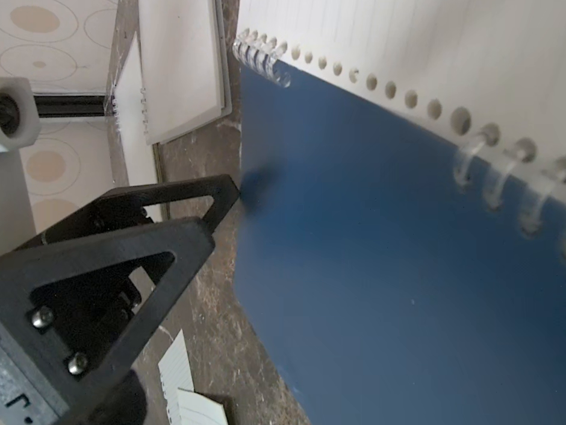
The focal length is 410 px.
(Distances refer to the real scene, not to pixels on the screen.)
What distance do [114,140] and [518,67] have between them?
703 millimetres

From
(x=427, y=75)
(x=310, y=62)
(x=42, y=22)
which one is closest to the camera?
(x=427, y=75)

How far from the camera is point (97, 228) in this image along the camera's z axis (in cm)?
24.8

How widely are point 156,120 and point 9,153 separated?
6.67 inches

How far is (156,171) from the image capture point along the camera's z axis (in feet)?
1.416

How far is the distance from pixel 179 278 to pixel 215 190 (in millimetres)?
82

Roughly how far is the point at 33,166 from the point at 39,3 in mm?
297

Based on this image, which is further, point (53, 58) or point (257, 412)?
point (53, 58)

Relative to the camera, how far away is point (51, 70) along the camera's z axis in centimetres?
73.2

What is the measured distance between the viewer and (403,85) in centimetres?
11.2

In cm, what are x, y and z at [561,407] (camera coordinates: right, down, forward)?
(6.2, 4.0, 8.8)

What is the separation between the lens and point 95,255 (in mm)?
167

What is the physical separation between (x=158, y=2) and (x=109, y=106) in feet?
1.385

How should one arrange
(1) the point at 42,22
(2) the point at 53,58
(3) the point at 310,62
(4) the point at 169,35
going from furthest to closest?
(2) the point at 53,58 → (1) the point at 42,22 → (4) the point at 169,35 → (3) the point at 310,62

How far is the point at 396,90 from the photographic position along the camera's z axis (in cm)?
11.5

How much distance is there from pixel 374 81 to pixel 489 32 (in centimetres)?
4.3

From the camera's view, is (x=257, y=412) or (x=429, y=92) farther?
(x=257, y=412)

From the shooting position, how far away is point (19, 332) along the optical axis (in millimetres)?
165

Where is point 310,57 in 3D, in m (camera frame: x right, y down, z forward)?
(0.011, -0.057, 0.153)

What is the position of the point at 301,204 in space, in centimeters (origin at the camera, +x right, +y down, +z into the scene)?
(0.9, -0.4, 18.0)

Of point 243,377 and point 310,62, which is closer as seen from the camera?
point 310,62

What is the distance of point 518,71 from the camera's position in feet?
0.267

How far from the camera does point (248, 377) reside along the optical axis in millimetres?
274
